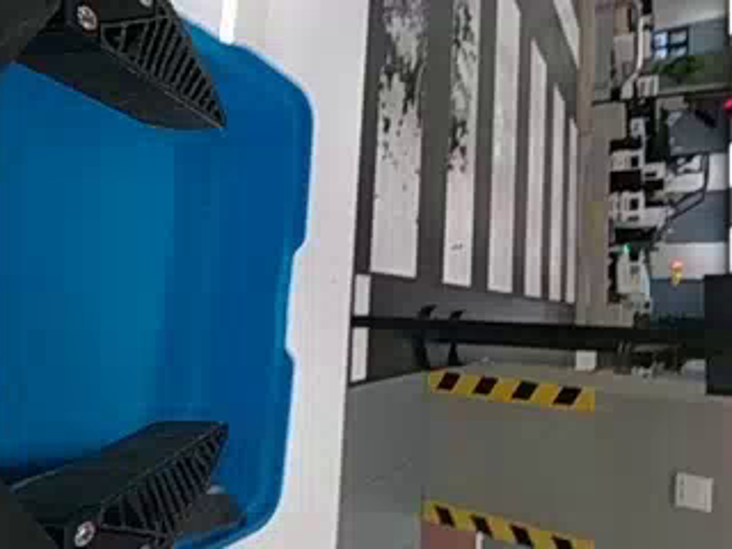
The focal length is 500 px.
> Which one is farther, camera-wise: point (422, 273) or point (335, 335)?
point (422, 273)
> Q: distance between point (335, 335) and point (422, 273) (metres)?
1.9
> what's the real distance point (707, 78) to point (506, 184)
[metres]
5.8
> ok so point (707, 78) and point (513, 488), which one is further away from the camera in this shot
point (707, 78)
> Point (506, 184) is less than 7 m from camera, true? Write 1 for yes and 0 for no.
1
